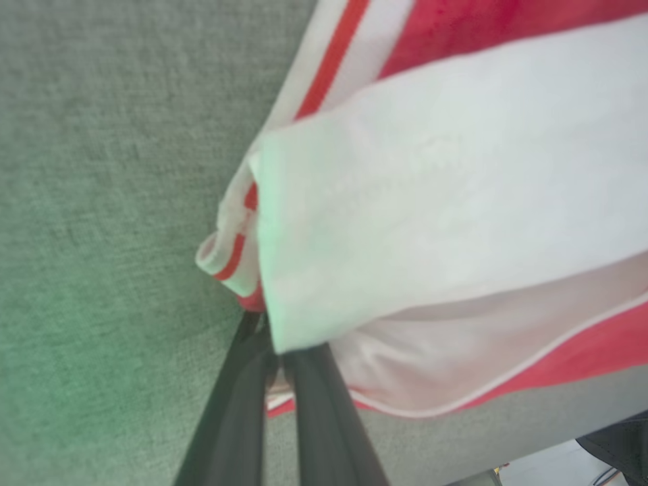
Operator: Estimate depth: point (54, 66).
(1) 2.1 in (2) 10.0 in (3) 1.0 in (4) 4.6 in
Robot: 1
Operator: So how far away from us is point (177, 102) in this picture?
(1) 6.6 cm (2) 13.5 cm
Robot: 1
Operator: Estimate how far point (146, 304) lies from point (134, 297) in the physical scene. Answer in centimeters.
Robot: 0.3 cm
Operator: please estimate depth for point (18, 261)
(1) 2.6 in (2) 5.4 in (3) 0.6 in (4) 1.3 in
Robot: 1
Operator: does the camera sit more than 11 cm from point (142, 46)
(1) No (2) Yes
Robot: 1
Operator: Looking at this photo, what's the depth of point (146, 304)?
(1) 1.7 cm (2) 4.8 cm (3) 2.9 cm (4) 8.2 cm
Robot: 4
